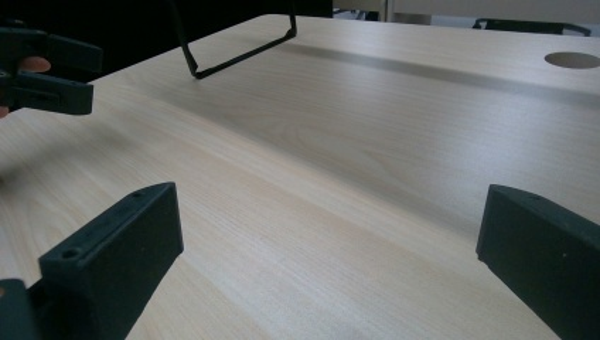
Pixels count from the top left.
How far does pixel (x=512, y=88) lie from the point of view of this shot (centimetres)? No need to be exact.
27 cm
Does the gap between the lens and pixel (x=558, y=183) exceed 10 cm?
Yes
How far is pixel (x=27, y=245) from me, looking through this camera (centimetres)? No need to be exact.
19 cm
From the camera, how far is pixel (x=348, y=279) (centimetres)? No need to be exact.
15 cm
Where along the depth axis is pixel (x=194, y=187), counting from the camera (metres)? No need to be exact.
0.22 m
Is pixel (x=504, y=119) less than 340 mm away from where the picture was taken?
Yes
